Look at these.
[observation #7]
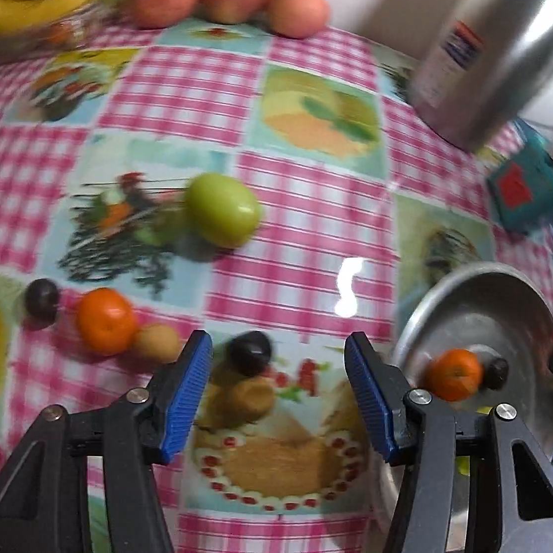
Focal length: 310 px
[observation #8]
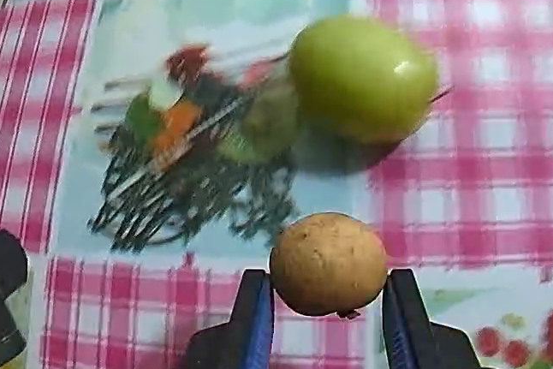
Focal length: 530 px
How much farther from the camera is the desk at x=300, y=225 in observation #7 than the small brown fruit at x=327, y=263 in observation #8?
3.5 inches.
